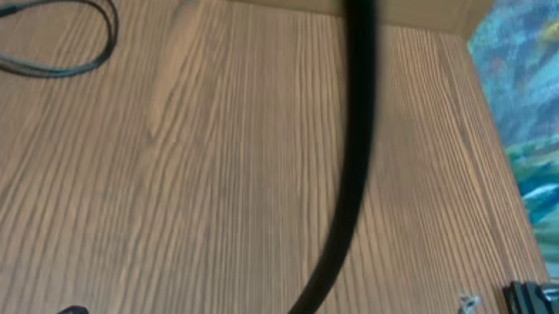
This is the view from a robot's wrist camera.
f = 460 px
camera depth of point [192, 289] (centimetres)	40.3
point [488, 226] distance from lens (centimetres)	50.0
closer: point [548, 209] or point [427, 286]	point [427, 286]
point [26, 144] distance from viewpoint (centimetres)	46.2
point [185, 193] depth value (centimetres)	45.9
